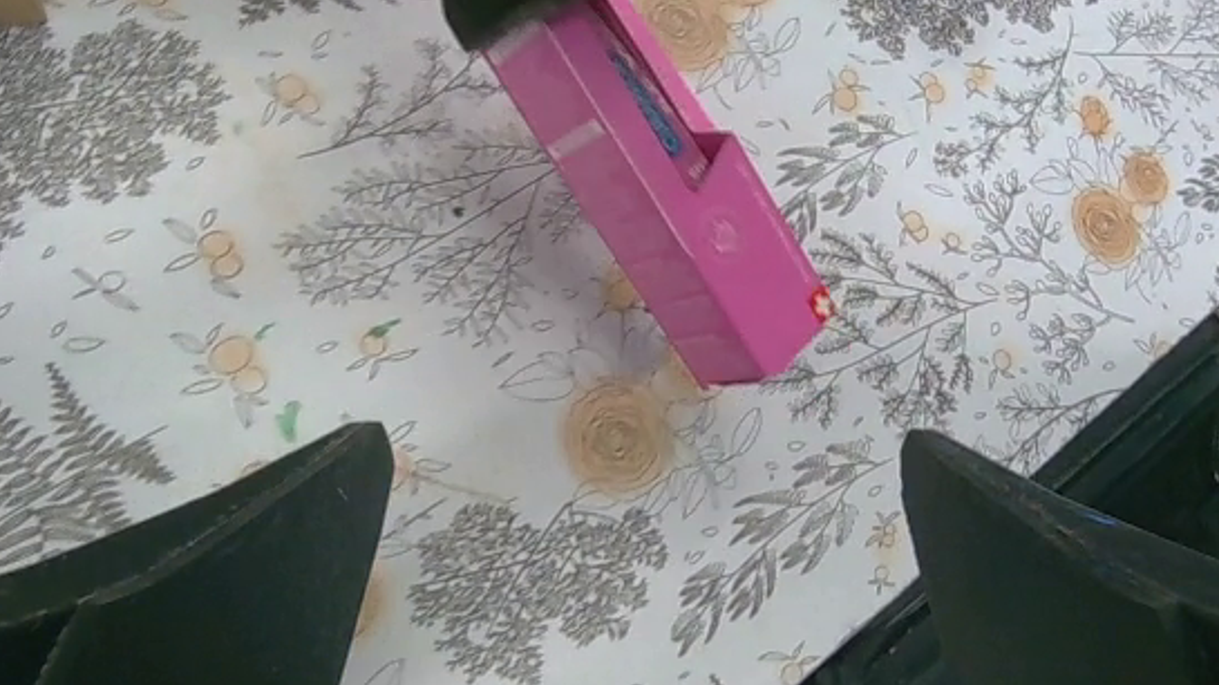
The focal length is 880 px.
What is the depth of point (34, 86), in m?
0.272
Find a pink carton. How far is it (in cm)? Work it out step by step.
Position in the image: (665, 184)
Opposite edges: (600, 234), (737, 141)
Span in the image = √((737 − 600)² + (234 − 141)²) = 166 px
Real span ≈ 4.6 cm
Distance from the camera = focal length × real span / span in the image = 880 × 4.6 / 166 = 24.4 cm
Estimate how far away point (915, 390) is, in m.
0.352
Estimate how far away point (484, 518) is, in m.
0.287
